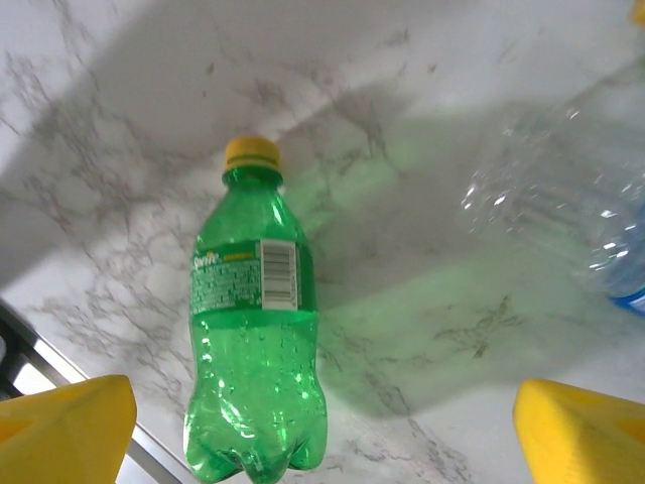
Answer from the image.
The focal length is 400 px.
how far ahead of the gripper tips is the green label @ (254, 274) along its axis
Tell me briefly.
Estimated 79 mm.
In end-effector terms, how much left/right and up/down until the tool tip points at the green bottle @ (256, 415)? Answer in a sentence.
The move is 27 mm to the left and 55 mm down.
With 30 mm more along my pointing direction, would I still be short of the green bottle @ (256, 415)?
yes
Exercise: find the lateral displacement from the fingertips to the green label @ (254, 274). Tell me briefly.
Looks like 30 mm to the left.
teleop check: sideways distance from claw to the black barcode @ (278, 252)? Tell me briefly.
21 mm to the left, approximately.
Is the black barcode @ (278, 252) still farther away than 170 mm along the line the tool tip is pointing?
no
